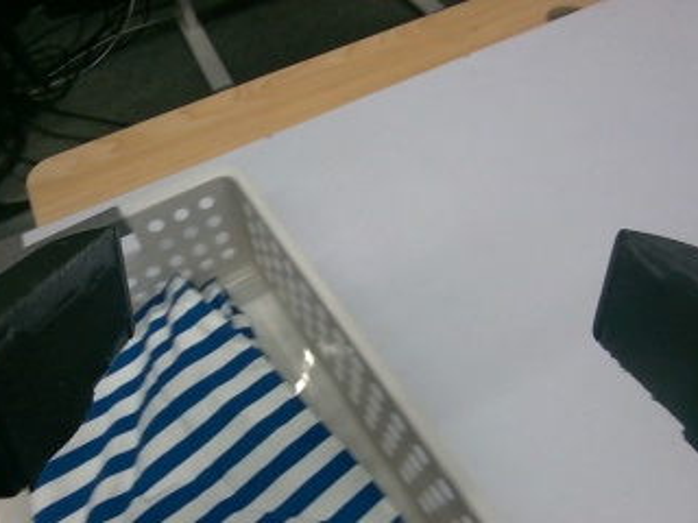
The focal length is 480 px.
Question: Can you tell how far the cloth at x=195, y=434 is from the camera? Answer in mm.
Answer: Close to 230 mm.

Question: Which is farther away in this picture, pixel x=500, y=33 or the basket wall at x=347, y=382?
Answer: The more distant is pixel x=500, y=33.

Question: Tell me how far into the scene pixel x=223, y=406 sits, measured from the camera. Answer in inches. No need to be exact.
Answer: Somewhere near 9 in.

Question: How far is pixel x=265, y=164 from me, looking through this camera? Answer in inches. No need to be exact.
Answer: 15 in, roughly.

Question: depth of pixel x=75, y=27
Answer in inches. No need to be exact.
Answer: The camera is 65 in from pixel x=75, y=27.

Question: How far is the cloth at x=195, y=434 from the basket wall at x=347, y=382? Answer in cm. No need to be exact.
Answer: 8 cm

